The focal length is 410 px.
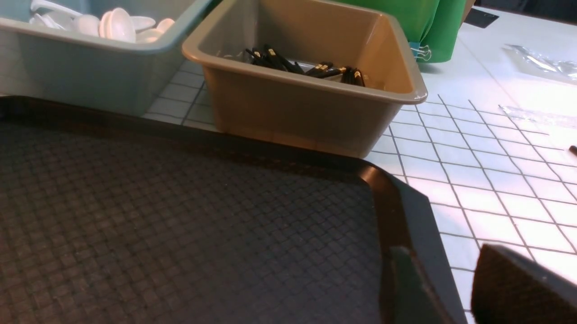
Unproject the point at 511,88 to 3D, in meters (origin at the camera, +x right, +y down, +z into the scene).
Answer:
(0.364, -0.137, 0.698)

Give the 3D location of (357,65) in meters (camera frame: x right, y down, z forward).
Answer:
(0.091, -0.158, 0.619)

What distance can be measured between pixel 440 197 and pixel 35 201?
345mm

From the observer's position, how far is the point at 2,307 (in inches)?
8.86

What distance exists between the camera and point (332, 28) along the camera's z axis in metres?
0.594

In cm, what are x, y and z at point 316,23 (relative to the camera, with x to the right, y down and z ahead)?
(2.8, -21.2, 59.1)

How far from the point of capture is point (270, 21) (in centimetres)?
59.7

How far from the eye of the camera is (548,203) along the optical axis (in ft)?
1.409

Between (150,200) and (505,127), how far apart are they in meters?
0.480

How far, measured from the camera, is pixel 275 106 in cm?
38.0

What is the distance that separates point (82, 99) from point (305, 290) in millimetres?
288

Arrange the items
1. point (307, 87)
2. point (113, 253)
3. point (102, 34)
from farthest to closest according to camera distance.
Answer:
point (102, 34)
point (307, 87)
point (113, 253)

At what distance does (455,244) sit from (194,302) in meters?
0.222

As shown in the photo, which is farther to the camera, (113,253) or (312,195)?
(312,195)

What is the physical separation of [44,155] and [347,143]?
0.265 m

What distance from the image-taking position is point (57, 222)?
28.0 cm

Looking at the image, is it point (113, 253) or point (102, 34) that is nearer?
point (113, 253)

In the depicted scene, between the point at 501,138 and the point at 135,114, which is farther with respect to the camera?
the point at 501,138

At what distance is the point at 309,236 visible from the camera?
12.51 inches

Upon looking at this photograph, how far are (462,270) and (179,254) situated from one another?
0.716 ft

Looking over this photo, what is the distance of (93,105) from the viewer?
1.322 ft

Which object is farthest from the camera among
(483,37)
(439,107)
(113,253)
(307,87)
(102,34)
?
(483,37)

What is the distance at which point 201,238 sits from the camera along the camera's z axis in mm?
294
